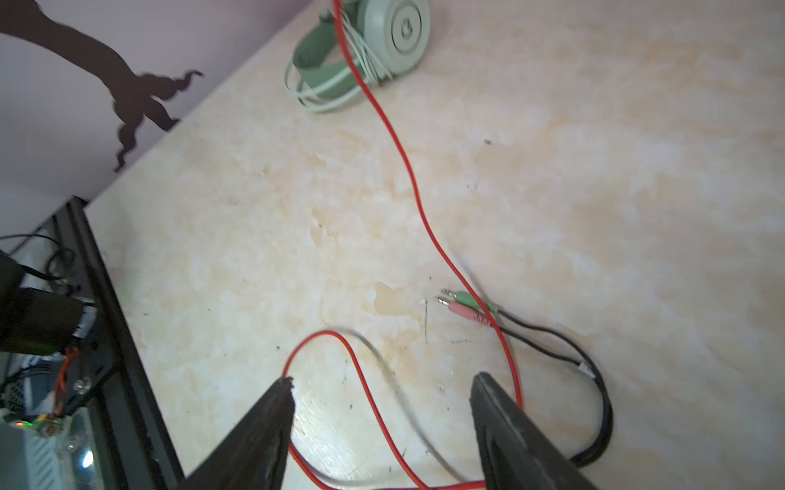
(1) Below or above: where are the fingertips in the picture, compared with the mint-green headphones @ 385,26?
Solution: below
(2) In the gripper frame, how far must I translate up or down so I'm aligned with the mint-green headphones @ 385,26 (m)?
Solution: 0.146m up
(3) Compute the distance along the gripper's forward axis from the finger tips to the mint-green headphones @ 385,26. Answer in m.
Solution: 0.340m
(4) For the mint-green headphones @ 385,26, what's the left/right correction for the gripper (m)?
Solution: 0.011m to the right
